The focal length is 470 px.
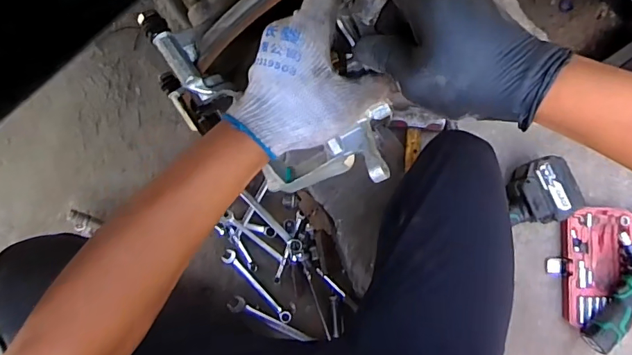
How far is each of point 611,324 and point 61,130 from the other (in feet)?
4.078

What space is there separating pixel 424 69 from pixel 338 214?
706 mm

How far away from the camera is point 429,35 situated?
32.6cm

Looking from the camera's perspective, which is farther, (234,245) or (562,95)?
(234,245)

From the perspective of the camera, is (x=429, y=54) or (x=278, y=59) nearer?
(x=429, y=54)

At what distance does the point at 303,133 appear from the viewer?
15.68 inches

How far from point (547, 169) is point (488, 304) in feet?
1.239

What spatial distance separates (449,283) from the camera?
712 mm

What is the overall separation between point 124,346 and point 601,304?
1015 mm

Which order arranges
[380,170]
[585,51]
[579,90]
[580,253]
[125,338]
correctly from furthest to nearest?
1. [585,51]
2. [580,253]
3. [380,170]
4. [125,338]
5. [579,90]

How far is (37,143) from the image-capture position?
1.041 meters

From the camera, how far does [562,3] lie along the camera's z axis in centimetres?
164.9

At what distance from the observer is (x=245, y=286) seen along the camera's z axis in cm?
103.4

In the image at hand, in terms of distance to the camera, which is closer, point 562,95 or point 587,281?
point 562,95

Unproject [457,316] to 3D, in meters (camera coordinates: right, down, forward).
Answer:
(0.208, 0.204, 0.696)

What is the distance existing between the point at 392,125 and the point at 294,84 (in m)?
0.657

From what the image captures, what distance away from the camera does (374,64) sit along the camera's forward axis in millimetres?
373

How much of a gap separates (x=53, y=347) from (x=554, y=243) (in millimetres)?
1007

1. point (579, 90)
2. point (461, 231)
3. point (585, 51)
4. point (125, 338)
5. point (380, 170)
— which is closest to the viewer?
point (579, 90)

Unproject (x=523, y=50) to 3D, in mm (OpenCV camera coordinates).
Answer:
(140, -85, 320)

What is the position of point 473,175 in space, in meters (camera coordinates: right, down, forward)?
(0.255, -0.004, 0.770)

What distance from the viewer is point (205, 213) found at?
388mm

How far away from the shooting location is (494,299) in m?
0.734
